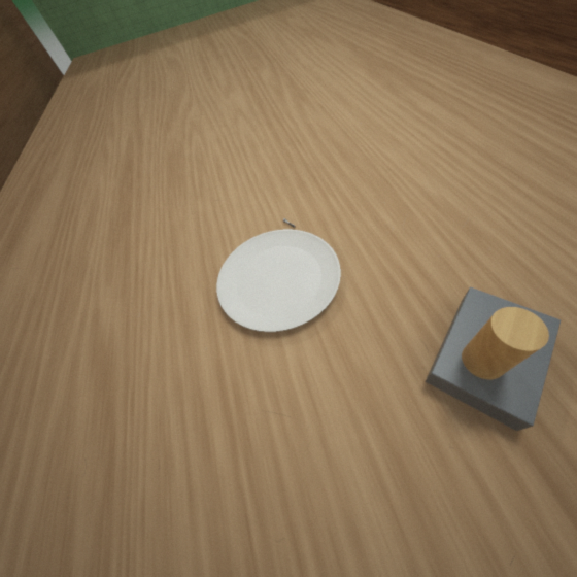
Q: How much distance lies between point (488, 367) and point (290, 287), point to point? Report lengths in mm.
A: 176
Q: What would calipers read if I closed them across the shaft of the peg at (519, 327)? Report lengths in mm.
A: 28
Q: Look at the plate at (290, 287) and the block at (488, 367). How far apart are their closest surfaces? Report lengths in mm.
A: 98
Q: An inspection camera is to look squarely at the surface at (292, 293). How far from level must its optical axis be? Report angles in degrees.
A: 90
